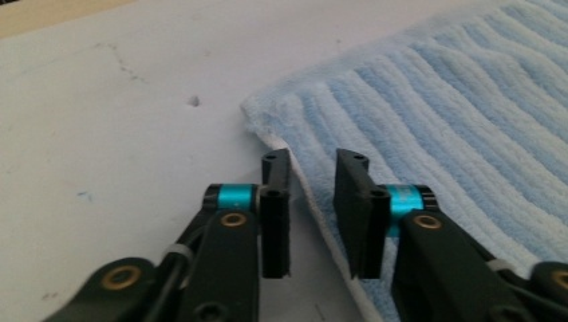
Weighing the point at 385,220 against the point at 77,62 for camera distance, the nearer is the point at 385,220.
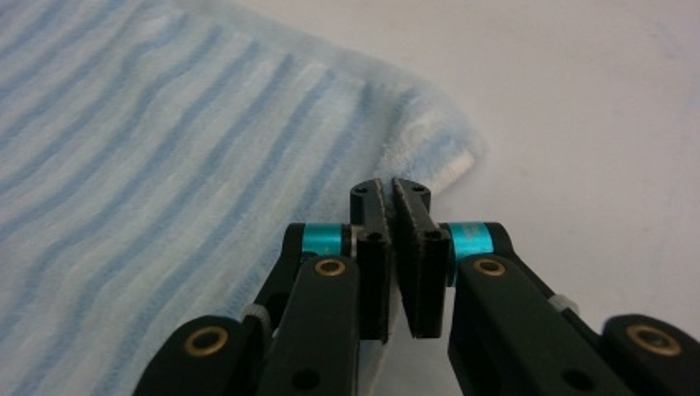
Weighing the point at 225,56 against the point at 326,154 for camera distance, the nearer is the point at 326,154.
